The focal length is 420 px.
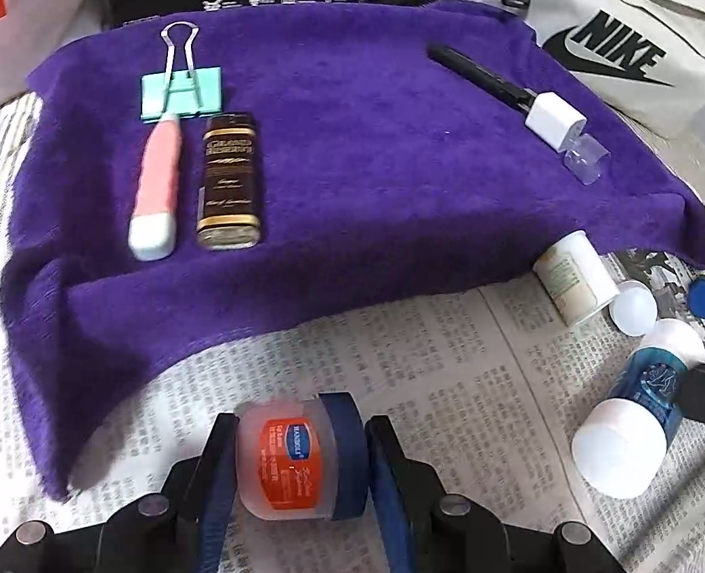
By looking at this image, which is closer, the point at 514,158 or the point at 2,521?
the point at 2,521

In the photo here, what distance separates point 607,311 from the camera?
0.174 meters

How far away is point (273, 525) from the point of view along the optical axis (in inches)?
4.14

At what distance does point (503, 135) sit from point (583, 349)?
136mm

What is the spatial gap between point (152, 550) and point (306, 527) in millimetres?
58

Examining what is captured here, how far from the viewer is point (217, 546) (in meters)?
0.073

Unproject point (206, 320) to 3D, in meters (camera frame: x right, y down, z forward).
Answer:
(-0.043, 0.010, 0.118)

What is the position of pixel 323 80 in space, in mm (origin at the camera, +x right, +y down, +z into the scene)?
(-14, -125, 229)

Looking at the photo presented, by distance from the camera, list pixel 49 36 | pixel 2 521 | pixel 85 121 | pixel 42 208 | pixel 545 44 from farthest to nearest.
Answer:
pixel 545 44 > pixel 49 36 > pixel 85 121 > pixel 42 208 > pixel 2 521

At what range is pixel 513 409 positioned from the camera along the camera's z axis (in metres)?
0.139

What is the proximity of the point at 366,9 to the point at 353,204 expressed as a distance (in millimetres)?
175

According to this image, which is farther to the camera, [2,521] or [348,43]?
[348,43]

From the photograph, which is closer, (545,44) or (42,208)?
(42,208)

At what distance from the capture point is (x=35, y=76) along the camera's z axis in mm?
170

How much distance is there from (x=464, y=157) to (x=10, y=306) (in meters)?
0.207

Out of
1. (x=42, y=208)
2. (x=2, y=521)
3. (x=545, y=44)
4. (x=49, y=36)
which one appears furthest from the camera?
(x=545, y=44)

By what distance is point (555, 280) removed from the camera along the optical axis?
0.522 ft

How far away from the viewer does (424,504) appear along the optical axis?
77 millimetres

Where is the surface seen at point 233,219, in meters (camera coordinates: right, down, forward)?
(-0.043, -0.025, 0.145)

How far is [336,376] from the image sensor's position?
0.442ft

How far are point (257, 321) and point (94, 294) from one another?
52 mm

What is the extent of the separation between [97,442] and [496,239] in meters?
0.150

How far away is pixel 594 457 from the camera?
11.7 centimetres
